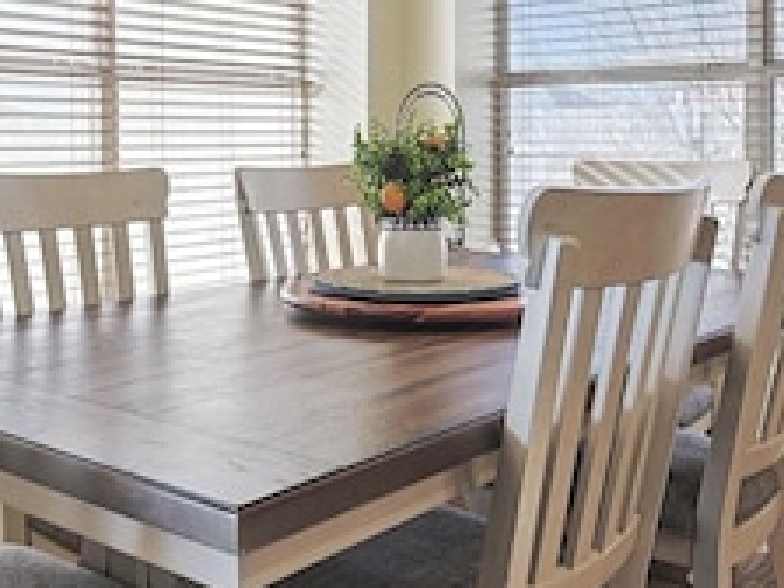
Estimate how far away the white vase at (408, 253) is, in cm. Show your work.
Opposite edges: (376, 254), (448, 254)
Actual size ≈ 14.3 cm
Size in pixels = 448 − 376 = 72 px
Focal length ≈ 1050 px
Depth = focal length × actual size / size in pixels = 1050 × 14.3 / 72 = 208.5 cm
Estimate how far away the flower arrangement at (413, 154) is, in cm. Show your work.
Opposite edges: (418, 84), (418, 226)
Actual size ≈ 28.0 cm
Size in pixels = 226 − 84 = 142 px
Depth = focal length × actual size / size in pixels = 1050 × 28.0 / 142 = 207.0 cm
